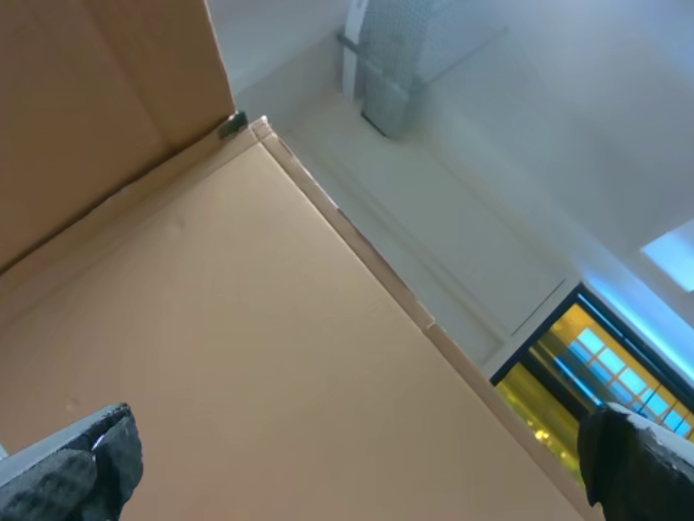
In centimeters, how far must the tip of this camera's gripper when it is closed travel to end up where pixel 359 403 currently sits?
73.6

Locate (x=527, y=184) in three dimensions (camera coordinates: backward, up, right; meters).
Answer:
(-2.507, 0.413, 0.980)

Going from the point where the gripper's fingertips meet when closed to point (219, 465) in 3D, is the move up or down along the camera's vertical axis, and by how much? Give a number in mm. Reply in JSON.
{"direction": "down", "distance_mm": 292}

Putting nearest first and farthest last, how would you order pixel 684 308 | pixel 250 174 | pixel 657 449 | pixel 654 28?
1. pixel 657 449
2. pixel 250 174
3. pixel 654 28
4. pixel 684 308

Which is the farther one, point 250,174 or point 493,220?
point 493,220

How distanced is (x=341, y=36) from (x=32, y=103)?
7.662 feet

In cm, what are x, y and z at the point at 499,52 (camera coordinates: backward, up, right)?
(-220.5, 99.2, 73.0)

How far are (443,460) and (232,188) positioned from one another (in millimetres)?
614

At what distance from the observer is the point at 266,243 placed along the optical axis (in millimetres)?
869

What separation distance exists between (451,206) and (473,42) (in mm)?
878

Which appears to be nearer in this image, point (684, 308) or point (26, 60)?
point (26, 60)

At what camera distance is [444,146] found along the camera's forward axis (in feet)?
9.200

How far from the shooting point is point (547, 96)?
83.82 inches

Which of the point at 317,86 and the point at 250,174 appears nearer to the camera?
the point at 250,174

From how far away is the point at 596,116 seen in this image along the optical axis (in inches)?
78.53

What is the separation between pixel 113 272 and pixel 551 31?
6.476 ft

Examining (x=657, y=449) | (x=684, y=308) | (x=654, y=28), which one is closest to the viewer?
(x=657, y=449)

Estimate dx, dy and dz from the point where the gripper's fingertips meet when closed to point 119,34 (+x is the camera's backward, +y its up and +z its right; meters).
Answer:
(-0.482, 0.308, -0.279)

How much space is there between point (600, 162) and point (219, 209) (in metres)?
1.895

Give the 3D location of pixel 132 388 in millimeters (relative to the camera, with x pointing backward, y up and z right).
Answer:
(-775, -208, -348)

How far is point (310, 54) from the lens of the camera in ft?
8.441

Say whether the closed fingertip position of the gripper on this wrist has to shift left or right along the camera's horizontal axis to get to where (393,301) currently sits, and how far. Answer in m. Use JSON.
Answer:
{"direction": "right", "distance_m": 0.083}

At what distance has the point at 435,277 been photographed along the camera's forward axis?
2.612 metres

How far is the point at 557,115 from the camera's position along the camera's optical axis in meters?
2.144

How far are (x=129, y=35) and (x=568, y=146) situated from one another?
2.093 metres

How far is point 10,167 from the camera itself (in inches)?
23.78

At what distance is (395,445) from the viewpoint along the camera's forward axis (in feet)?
2.579
